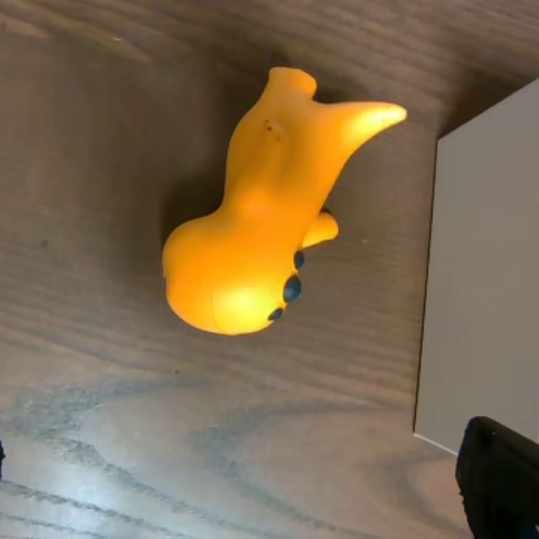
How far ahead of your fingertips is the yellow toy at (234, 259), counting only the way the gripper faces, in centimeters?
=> 13.1 cm
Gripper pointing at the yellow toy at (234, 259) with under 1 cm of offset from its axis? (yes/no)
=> no
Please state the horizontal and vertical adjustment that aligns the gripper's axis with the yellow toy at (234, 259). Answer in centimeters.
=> right by 0.6 cm / down by 2.2 cm
